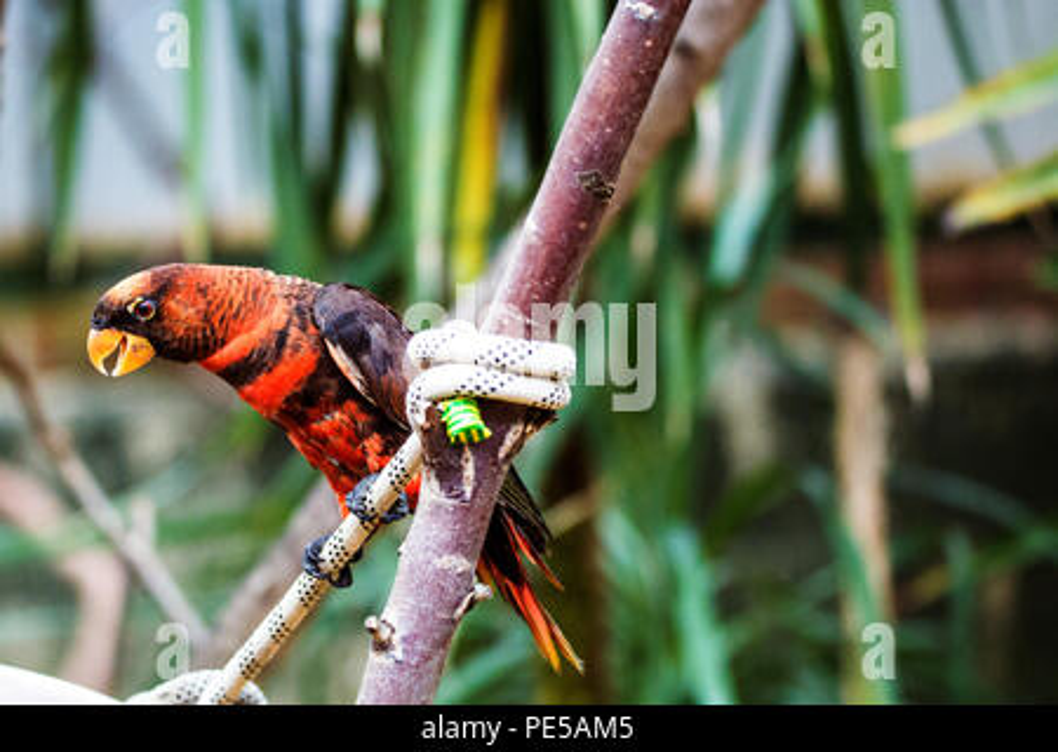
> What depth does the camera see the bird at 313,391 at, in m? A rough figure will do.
around 0.70m
